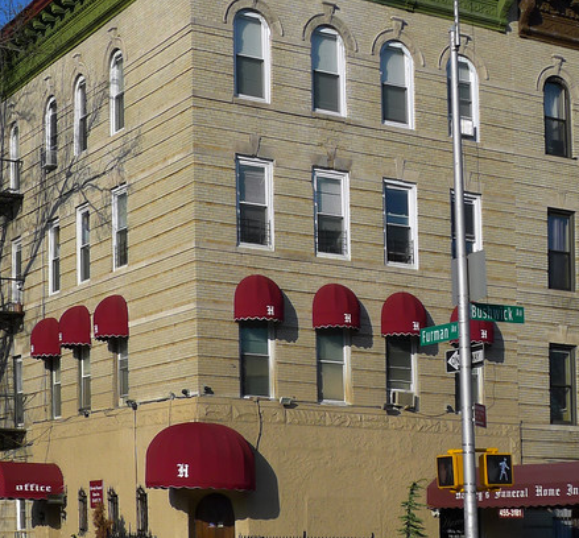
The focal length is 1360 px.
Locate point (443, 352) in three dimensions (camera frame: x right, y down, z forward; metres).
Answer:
(3.55, 1.92, 31.50)

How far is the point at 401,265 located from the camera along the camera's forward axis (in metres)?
31.2

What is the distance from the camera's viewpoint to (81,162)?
3326 cm

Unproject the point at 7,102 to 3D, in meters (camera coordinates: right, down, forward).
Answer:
(-7.94, -4.69, 37.88)

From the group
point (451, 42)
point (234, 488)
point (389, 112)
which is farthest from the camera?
point (389, 112)

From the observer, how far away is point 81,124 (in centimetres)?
3344

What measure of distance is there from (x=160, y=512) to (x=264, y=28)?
1075 centimetres

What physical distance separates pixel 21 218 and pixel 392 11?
1173 cm

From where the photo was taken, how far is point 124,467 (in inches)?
1185

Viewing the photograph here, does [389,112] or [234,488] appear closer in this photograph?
[234,488]

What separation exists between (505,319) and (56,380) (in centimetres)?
1686

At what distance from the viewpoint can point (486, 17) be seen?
3315 cm

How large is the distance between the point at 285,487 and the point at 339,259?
519 centimetres

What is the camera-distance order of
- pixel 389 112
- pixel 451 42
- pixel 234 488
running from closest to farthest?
1. pixel 451 42
2. pixel 234 488
3. pixel 389 112

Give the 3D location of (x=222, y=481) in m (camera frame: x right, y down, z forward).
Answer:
(-1.32, 4.15, 26.68)

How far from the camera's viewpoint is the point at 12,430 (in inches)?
1386

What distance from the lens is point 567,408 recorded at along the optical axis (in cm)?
3314

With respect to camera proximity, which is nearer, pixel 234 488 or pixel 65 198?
pixel 234 488

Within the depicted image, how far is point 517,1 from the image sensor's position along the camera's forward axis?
33.8 meters

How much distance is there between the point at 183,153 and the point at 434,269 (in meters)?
6.73

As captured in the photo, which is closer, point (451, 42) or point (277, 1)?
point (451, 42)

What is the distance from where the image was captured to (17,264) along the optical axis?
36799 millimetres

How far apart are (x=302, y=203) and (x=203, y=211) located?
8.38 ft
